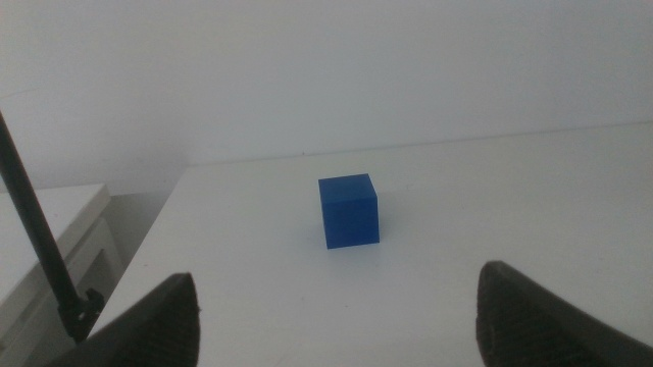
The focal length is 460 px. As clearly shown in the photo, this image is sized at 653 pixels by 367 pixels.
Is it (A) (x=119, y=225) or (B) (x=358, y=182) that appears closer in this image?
(B) (x=358, y=182)

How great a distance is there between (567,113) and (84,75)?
63.6cm

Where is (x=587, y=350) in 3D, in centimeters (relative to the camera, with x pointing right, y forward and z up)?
(4.3, 7.5, -2.7)

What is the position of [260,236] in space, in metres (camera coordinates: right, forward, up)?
(-0.067, 0.478, -0.055)

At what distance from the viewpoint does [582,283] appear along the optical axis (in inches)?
14.45

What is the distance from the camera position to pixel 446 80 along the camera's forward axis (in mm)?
604

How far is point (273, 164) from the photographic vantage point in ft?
2.074

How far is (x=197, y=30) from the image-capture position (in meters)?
0.565

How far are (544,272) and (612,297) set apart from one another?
5.1cm

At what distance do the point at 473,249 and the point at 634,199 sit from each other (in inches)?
7.32

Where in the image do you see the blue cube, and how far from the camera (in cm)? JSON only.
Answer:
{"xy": [349, 211], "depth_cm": 41.9}

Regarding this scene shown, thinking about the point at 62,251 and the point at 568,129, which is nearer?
the point at 62,251

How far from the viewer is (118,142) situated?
627 millimetres

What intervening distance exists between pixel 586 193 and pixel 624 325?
0.196 meters

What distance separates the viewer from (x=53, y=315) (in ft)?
1.555

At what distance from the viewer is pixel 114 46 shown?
1.870 ft

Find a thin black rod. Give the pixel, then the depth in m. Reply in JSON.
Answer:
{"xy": [37, 229], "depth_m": 0.408}

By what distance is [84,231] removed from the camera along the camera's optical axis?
558mm

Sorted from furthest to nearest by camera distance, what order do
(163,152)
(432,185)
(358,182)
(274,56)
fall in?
1. (163,152)
2. (274,56)
3. (432,185)
4. (358,182)
